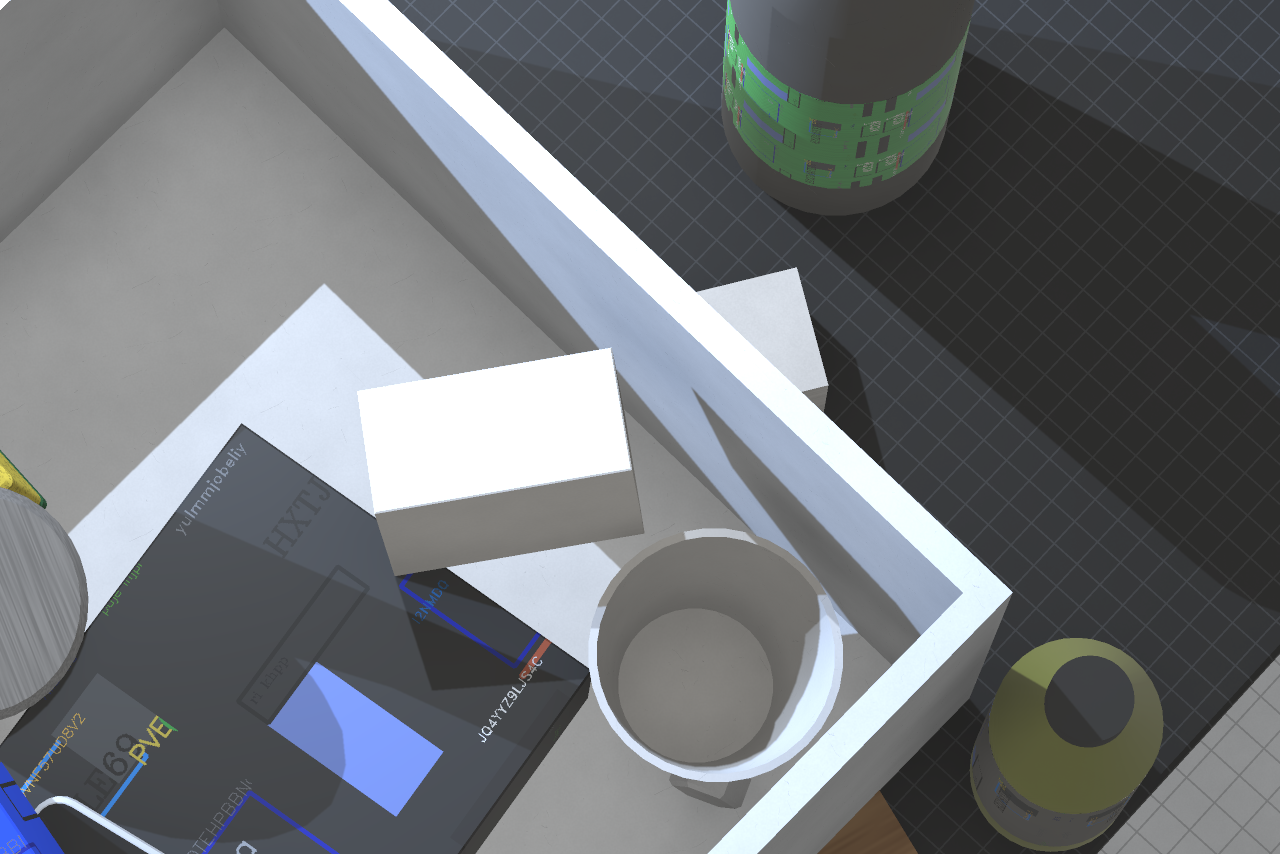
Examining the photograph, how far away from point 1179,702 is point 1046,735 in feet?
0.535

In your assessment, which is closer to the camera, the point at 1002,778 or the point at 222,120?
the point at 1002,778

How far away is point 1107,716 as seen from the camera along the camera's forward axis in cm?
171.2

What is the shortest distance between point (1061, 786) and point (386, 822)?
0.781 feet

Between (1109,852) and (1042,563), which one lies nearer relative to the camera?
(1042,563)

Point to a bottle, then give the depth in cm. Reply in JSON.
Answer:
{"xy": [1065, 744], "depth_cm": 173.1}

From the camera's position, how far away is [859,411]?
75.20 inches

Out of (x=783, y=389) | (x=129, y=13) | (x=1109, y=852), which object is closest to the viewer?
(x=783, y=389)

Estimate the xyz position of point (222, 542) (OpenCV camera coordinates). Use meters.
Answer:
(-0.149, 0.041, 1.783)

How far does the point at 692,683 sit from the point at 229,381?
0.717 feet

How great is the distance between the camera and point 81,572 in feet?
5.806

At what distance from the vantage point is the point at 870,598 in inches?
71.37

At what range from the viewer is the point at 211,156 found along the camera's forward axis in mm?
1928

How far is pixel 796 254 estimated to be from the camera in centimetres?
192.3

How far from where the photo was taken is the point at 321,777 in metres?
1.766

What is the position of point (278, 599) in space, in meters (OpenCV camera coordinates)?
(-0.129, 0.061, 1.780)

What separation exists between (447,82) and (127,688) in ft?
0.814

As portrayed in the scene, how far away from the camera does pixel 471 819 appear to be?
5.791 ft

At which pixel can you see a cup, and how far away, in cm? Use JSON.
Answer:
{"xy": [715, 655], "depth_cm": 184.8}
